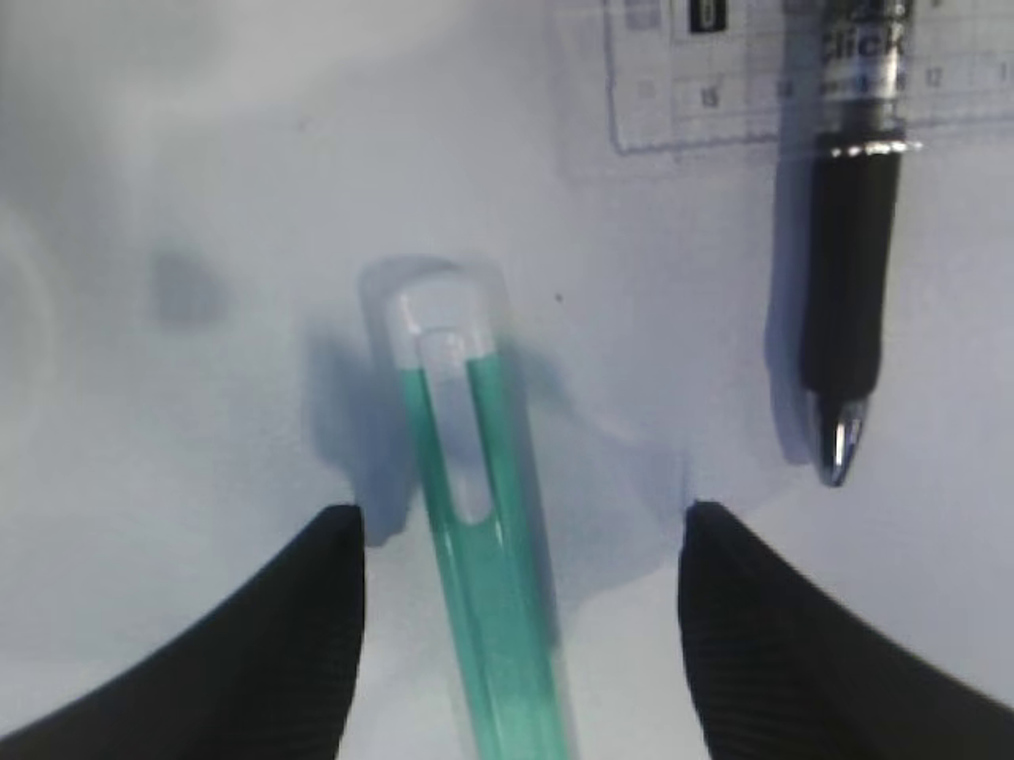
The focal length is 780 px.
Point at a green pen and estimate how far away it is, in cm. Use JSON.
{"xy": [438, 317], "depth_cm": 11.9}
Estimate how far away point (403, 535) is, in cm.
13.0
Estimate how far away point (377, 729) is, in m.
0.14
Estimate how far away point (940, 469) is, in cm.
12.7
